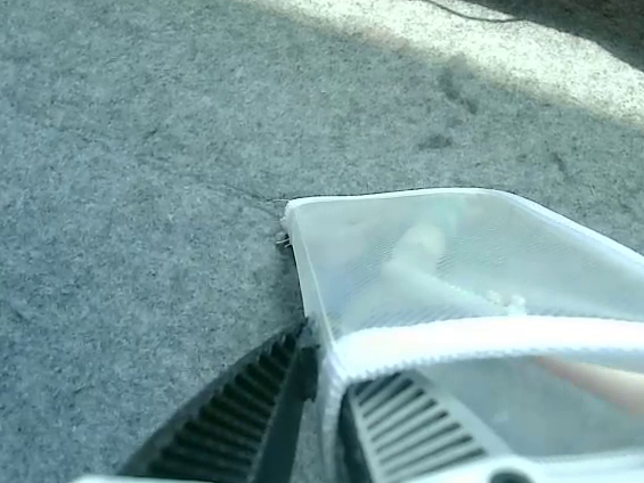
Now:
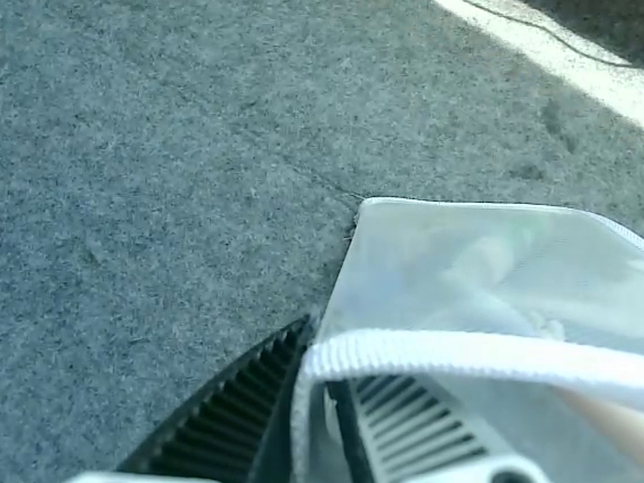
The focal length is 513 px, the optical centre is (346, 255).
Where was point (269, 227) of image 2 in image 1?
[193, 248]
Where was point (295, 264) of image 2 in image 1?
[226, 279]
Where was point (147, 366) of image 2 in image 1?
[96, 411]
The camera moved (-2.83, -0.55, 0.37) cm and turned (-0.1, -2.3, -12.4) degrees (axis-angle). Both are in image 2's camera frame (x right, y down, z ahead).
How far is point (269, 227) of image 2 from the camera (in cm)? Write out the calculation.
Same point in image 1: (193, 248)
Lens distortion: small
Corrected for the turn = (193, 248) rotated by (0.1, 2.3, 12.4) degrees = (220, 217)
Disparity in x = 220 - 269 = -49 px
Pixels from centre = 220 - 346 = -126 px
Depth = (focal length * move right - pixels from centre * move ahead) / disparity = (513 * (-2.83) - (-126) * 0.37) / (-49) = (-1451.79 - (-46.62)) / (-49) = -1405.17 / (-49) = 28.7 cm
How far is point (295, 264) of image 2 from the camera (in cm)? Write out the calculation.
Same point in image 1: (226, 279)
Lens distortion: small
Corrected for the turn = (226, 279) rotated by (0.1, 2.3, 12.4) degrees = (245, 254)
Disparity in x = 245 - 295 = -50 px
Pixels from centre = 245 - 346 = -101 px
Depth = (focal length * move right - pixels from centre * move ahead) / disparity = (513 * (-2.83) - (-101) * 0.37) / (-50) = (-1451.79 - (-37.37)) / (-50) = -1414.42 / (-50) = 28.3 cm
